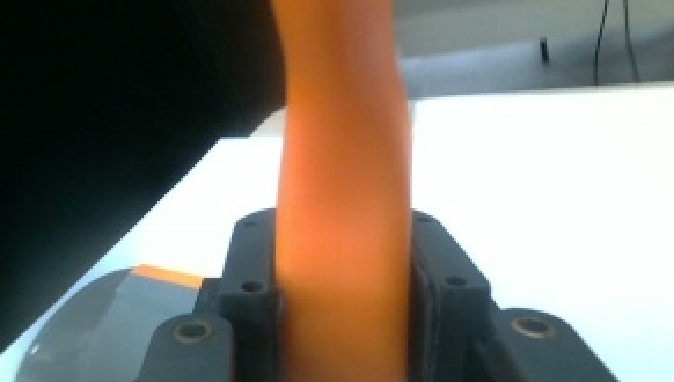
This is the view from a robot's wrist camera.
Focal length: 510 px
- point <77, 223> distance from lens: 44.6 inches
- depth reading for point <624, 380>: 8.9 inches
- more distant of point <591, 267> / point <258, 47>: Point <258, 47>
